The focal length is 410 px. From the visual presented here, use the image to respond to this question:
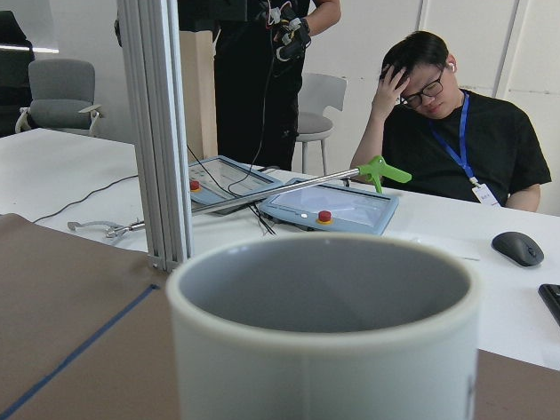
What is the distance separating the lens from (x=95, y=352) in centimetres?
47.0

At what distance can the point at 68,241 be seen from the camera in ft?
2.234

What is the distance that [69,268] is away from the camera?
2.014 ft

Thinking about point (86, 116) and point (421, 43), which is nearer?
point (421, 43)

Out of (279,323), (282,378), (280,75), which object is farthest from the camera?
(280,75)

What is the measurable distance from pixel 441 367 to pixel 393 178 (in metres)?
1.028

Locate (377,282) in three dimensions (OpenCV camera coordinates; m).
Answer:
(0.036, 0.027, 0.152)

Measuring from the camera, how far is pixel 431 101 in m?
1.249

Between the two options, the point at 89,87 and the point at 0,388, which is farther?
the point at 89,87

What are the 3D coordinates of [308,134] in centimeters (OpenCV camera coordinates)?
(12.4, -33.4, 181.3)

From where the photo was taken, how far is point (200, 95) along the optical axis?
1204 mm

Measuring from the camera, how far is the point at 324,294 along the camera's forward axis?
15.5 centimetres

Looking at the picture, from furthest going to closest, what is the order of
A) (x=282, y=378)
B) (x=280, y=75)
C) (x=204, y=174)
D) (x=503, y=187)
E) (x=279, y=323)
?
(x=280, y=75) → (x=503, y=187) → (x=204, y=174) → (x=279, y=323) → (x=282, y=378)

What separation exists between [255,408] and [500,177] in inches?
53.13

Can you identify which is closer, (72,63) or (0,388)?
(0,388)

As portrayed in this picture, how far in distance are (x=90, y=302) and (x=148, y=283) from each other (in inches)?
3.02

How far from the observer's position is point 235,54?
1.455m

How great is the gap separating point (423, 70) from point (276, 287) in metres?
1.214

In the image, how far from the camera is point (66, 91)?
260.7 cm

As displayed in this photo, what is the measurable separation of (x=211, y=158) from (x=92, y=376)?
885mm

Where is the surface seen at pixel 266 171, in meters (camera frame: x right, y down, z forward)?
(-0.041, -0.115, 1.232)

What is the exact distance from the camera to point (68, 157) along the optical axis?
4.447ft

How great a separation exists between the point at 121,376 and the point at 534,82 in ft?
7.405
